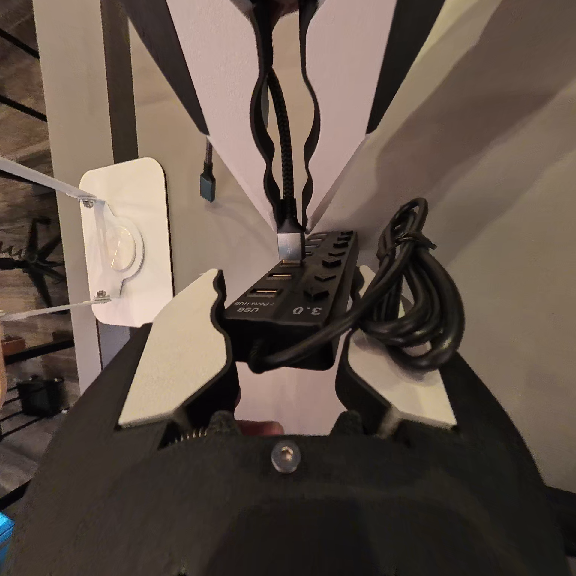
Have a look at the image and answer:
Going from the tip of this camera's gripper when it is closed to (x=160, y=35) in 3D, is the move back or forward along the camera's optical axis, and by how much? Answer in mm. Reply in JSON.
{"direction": "back", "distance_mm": 67}

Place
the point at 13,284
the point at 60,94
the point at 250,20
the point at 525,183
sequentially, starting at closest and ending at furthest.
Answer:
the point at 250,20, the point at 525,183, the point at 60,94, the point at 13,284

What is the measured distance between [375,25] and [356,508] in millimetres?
120

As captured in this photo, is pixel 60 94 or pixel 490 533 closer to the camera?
pixel 490 533

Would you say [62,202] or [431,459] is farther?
[62,202]

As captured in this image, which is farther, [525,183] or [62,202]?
[62,202]

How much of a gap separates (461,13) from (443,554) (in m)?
0.32

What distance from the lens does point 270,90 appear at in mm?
120

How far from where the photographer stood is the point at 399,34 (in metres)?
0.07

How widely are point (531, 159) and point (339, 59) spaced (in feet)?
0.67

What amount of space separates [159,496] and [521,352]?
0.27m

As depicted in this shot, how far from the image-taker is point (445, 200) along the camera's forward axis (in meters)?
0.21

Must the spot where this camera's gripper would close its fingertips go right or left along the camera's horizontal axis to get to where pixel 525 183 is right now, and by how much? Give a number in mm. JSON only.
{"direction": "right", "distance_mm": 185}

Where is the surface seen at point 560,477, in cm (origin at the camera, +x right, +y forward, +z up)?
(22.6, 20.0, -15.7)

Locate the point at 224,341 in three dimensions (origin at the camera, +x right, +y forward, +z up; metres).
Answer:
(-0.021, 0.080, -0.018)

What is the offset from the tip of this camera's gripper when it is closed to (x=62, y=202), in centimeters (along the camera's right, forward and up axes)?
(-35.9, 24.2, 12.5)

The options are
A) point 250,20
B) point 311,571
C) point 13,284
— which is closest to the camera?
point 311,571

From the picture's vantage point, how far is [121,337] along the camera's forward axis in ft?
1.21

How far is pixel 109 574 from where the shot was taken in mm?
36

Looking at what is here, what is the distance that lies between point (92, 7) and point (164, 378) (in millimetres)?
521

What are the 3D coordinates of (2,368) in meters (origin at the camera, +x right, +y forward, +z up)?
(-0.237, 0.201, -0.067)

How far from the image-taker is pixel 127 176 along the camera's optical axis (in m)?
0.33

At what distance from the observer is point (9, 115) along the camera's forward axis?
67.82 inches

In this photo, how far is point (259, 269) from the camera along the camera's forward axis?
0.907 ft

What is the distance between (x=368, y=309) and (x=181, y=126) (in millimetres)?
332

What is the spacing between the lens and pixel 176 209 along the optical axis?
308mm

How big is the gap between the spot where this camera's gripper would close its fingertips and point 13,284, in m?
2.81
